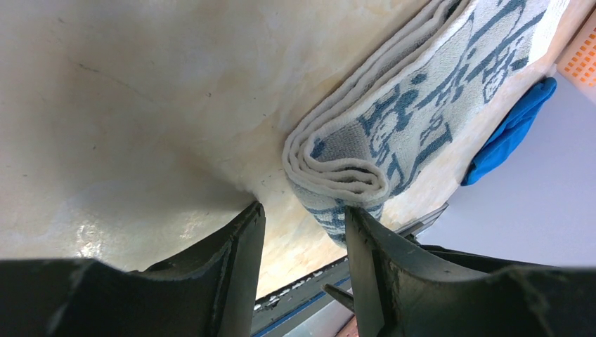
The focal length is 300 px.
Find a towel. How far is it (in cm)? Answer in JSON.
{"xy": [507, 136], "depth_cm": 54.6}
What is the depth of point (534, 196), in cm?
67.9
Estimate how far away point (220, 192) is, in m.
0.126
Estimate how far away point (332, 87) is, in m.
0.132
